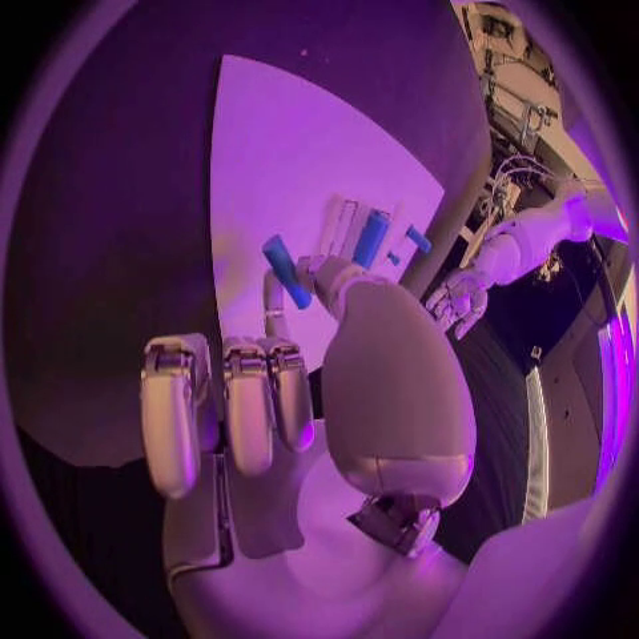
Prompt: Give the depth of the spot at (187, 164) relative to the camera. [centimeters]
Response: Close to 7.6 centimeters.

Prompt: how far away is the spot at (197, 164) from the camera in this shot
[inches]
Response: About 3.2 inches.

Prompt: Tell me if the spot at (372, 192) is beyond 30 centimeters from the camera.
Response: No.

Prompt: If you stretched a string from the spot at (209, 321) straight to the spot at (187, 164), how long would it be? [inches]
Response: My estimate is 4.5 inches.

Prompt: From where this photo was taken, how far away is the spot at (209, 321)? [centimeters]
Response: Looks like 15.7 centimeters.

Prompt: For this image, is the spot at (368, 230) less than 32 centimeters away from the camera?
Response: Yes.

